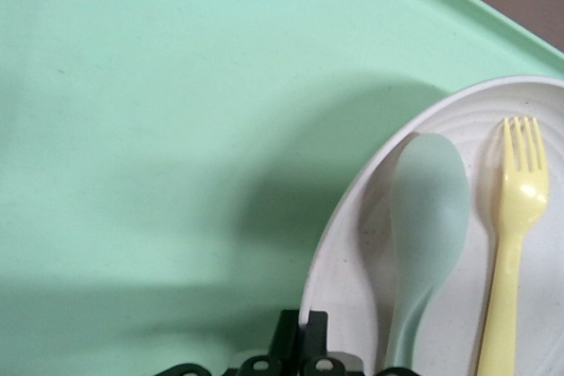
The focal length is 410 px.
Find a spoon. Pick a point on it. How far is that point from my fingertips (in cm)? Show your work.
Where the fingertips would meet: at (303, 351), depth ~ 16.4 cm
Spoon: at (429, 186), depth ~ 15.6 cm
Ahead = object depth - fingertip depth = 15.6 - 16.4 = -0.8 cm
Right of the fingertips ~ 4.9 cm
Down from the fingertips ~ -6.6 cm
Distance = sqrt(ahead**2 + right**2 + down**2) = sqrt((-0.8)**2 + 4.9**2 + (-6.6)**2) = 8.3 cm
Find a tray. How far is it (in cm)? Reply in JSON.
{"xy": [192, 91], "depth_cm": 15.8}
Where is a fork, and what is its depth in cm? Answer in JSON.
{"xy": [524, 196], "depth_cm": 18.3}
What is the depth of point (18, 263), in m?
0.139
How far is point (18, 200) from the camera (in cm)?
13.7
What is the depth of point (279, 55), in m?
0.173
